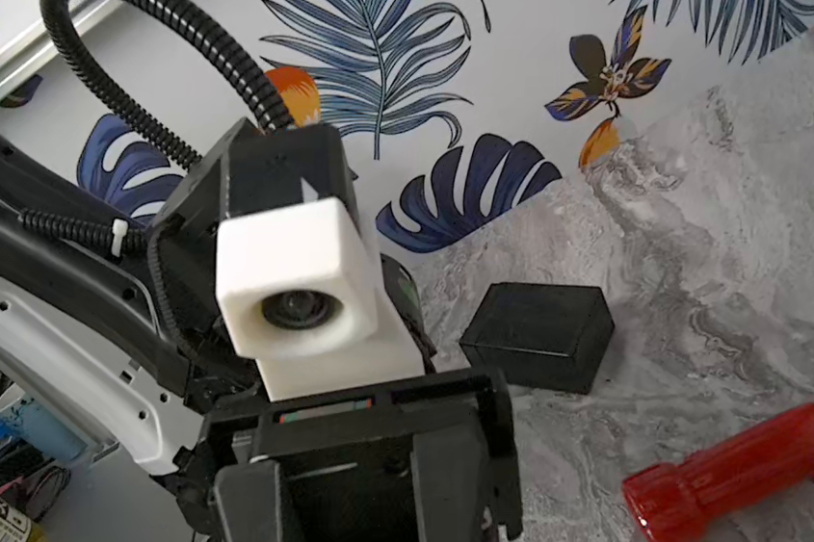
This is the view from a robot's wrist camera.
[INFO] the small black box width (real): 11.3 cm
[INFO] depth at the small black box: 52.0 cm
